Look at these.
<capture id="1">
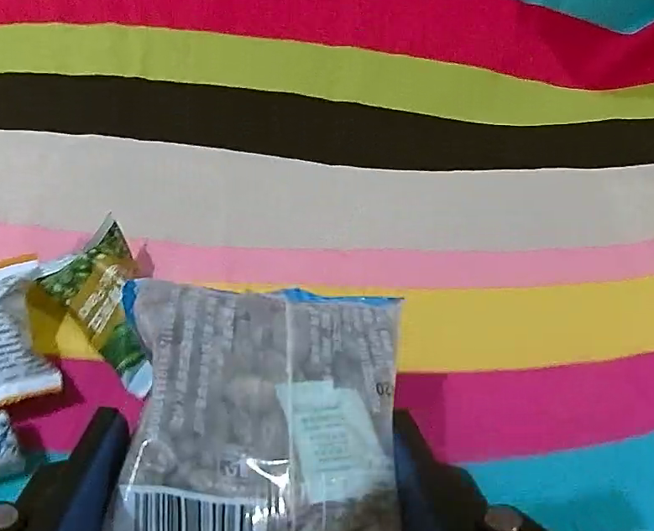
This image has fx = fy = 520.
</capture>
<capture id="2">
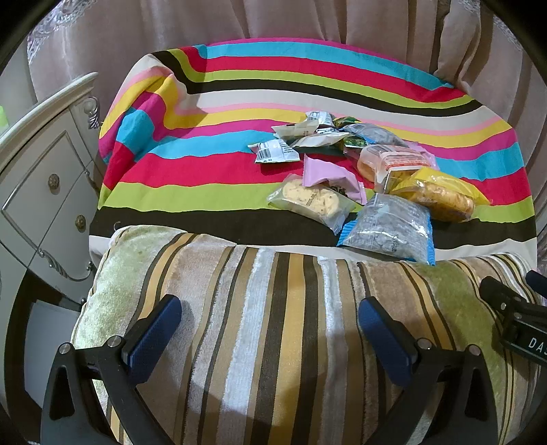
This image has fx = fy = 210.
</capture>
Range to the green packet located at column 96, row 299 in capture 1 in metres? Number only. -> 0.194
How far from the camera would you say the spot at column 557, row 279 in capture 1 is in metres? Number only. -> 0.261
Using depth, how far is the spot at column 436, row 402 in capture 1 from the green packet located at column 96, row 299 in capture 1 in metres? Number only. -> 0.144
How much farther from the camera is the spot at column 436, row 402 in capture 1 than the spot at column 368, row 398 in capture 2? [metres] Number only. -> 0.136
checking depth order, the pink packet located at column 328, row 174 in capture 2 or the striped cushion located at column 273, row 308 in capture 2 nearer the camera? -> striped cushion
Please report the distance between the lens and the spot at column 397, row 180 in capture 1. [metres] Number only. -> 0.289
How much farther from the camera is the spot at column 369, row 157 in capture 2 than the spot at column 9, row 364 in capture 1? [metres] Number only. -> 0.055
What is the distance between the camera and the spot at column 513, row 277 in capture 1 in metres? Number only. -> 0.259
